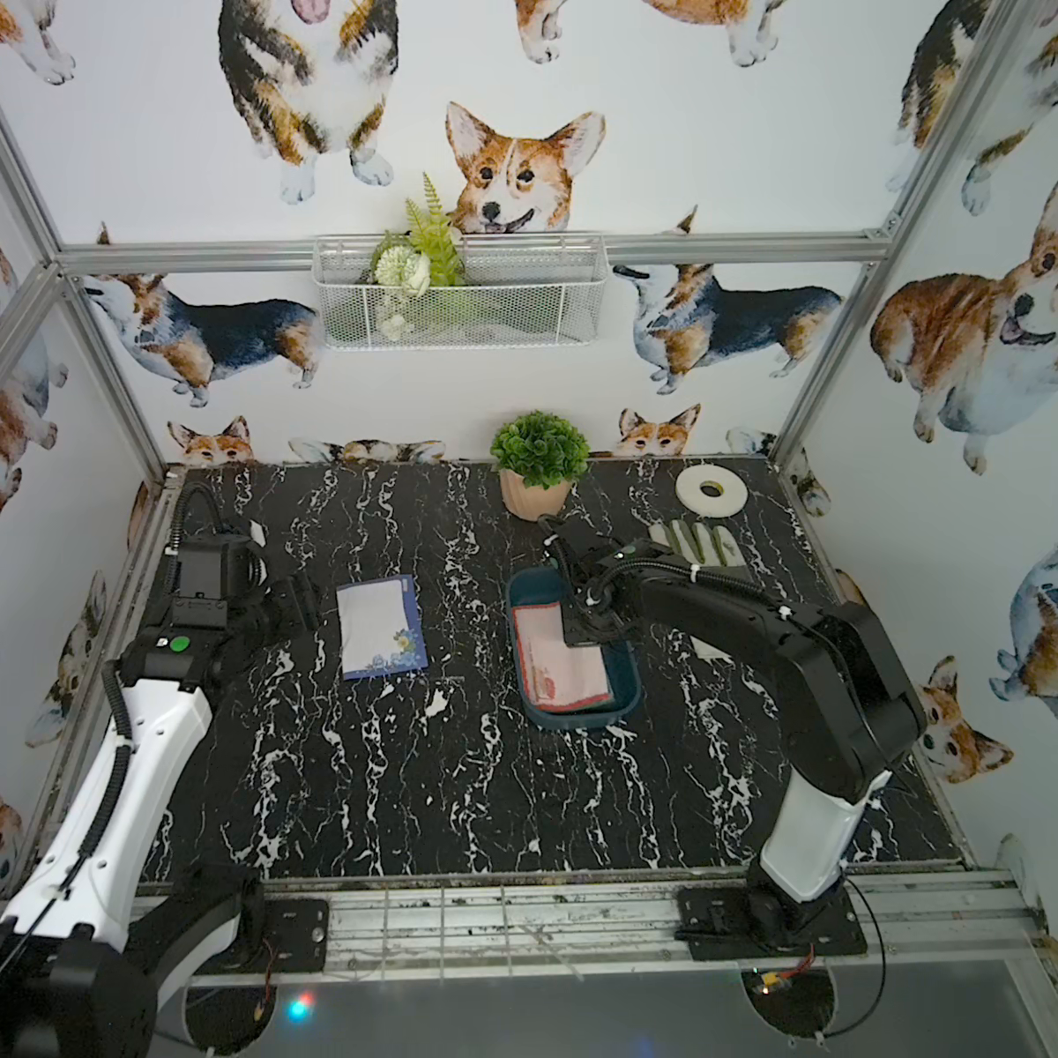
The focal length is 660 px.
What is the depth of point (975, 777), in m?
0.849
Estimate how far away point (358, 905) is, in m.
0.785
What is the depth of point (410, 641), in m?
0.996
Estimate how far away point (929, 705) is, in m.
0.923
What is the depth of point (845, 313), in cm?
103.6
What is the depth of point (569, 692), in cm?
92.0
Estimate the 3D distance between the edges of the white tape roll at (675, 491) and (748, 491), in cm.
12.8
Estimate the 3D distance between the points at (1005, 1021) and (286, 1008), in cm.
79.2
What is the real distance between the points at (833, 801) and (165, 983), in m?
0.540
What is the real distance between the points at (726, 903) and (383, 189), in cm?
99.2
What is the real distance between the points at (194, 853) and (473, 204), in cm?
92.8
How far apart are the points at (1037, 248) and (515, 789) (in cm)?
88.6
